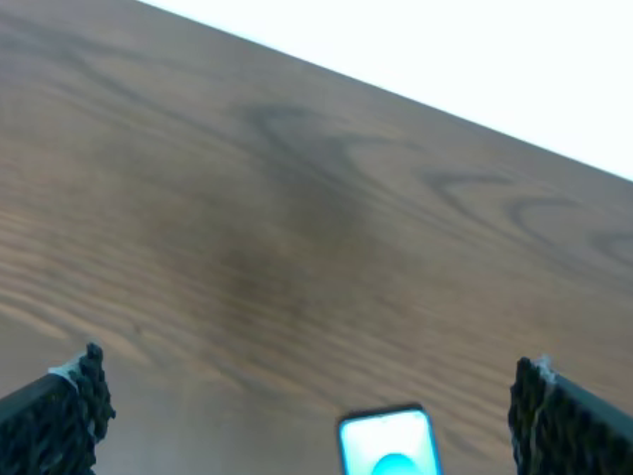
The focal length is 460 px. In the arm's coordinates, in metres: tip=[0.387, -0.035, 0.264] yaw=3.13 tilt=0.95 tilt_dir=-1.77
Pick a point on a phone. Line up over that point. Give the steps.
Phone: at (387, 441)
Spot straight below the gripper: (216, 441)
Offset right in the image ≈ 0.128 m
Offset up in the image ≈ 0.001 m
Image right, in the arm's axes = (cos(yaw), sin(yaw)) = (cos(3.13), sin(3.13)) = (-1.000, 0.012)
Image up, in the arm's axes = (-sin(yaw), cos(yaw)) = (-0.012, -1.000)
Move = offset right × image right + offset up × image up = 0.128 × (-1.000, 0.012) + 0.001 × (-0.012, -1.000) = (-0.128, 0.001) m
Target = tip + move = (0.387, -0.035) + (-0.128, 0.001) = (0.259, -0.034) m
Distance to move = √((-0.128)² + 0.001²) = 0.128 m
Lined up before the move (within 0.02 m)? 0.128 ≥ 0.02, so no
